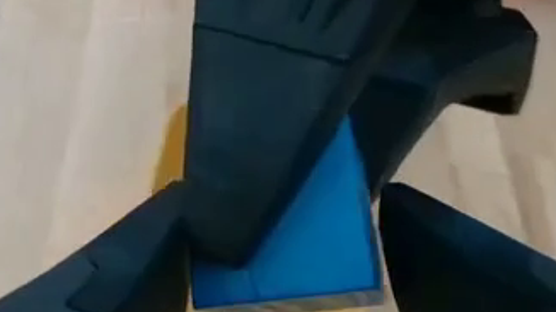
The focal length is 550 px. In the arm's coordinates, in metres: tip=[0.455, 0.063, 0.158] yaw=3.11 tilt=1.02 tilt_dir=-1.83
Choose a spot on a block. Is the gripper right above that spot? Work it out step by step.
Block: pixel (289, 234)
Going straight down, the gripper lands at: (289, 216)
Gap right in the image ≈ -0.007 m
Gap up in the image ≈ -0.011 m
Image right, in the arm's axes = (cos(yaw), sin(yaw)) = (cos(3.11), sin(3.11)) = (-1.000, 0.032)
Image up, in the arm's axes = (-sin(yaw), cos(yaw)) = (-0.032, -1.000)
Move = gap right × image right + gap up × image up = -0.007 × (-1.000, 0.032) + (-0.011) × (-0.032, -1.000) = (0.007, 0.011) m
Goal = tip + move = (0.455, 0.063) + (0.007, 0.011) = (0.462, 0.074) m
Distance to move = √(0.007² + 0.011²) = 0.013 m
Lined up (within 0.02 m)? 0.013 < 0.02, so yes
